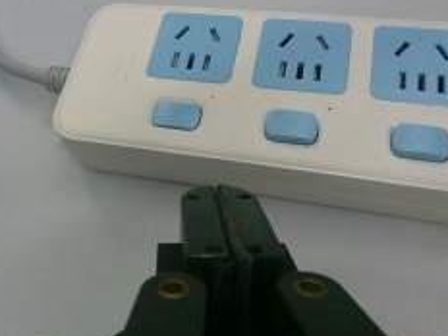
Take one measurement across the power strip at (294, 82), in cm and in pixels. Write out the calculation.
Physical span ≈ 7.4 cm
Edges: (286, 197), (299, 14)
Span in the image = √((299 − 286)² + (197 − 14)²) = 183 px
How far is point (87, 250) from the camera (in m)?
0.173
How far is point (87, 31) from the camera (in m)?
0.183
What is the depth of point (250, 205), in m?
0.102
